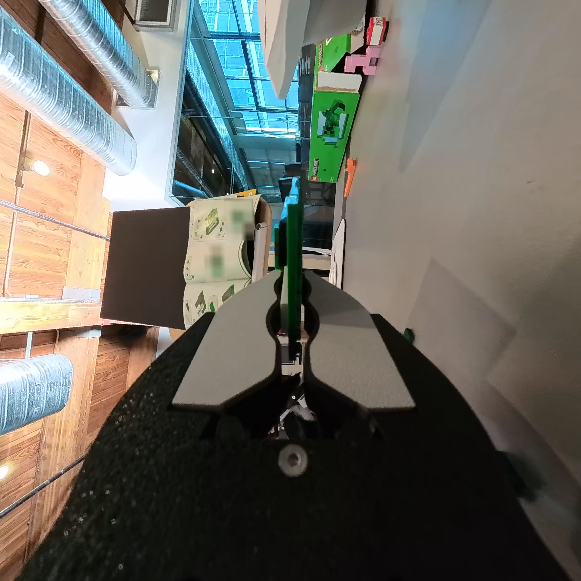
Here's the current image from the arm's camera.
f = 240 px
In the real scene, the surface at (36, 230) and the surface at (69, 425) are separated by 2.1 m, point to point.
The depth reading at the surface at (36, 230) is 2.4 m.
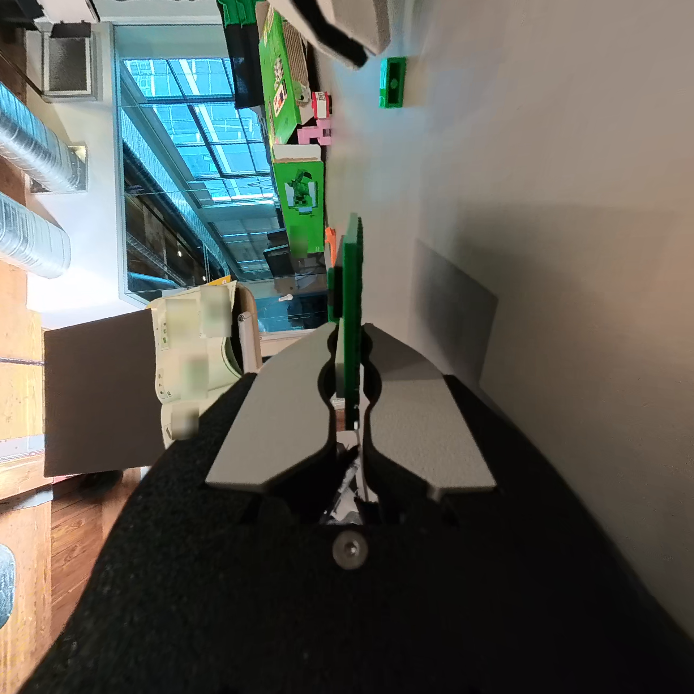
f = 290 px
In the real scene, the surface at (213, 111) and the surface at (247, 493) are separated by 6.0 m, point to point.
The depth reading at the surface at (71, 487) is 3.0 m.
